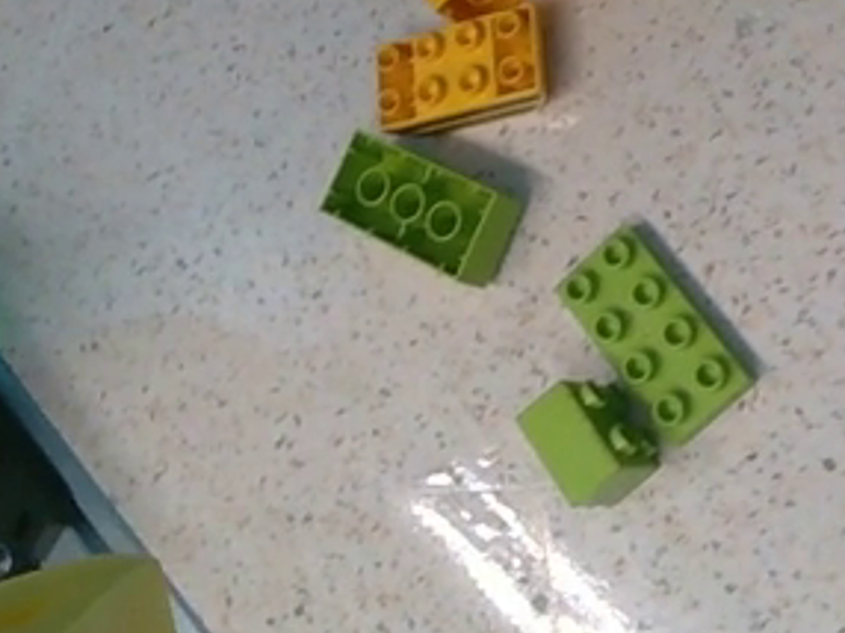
If the wrist camera rolled 180 degrees about its lens axis, on which side of the green lego at (394, 196) would the green brick at (580, 427) appear, left or right? -> Left
Would a person facing the camera see the green brick at (580, 427) to the left of the green lego at (394, 196)? -> Yes
Zoomed in at the top of this image and scrolling down, which of the green brick at (580, 427) or the green lego at (394, 196) comes into view first? -> The green lego
Taking the top-left corner as the origin, which would have the maximum y pixel coordinate, the green lego at (394, 196) or the green brick at (580, 427)? -> The green brick
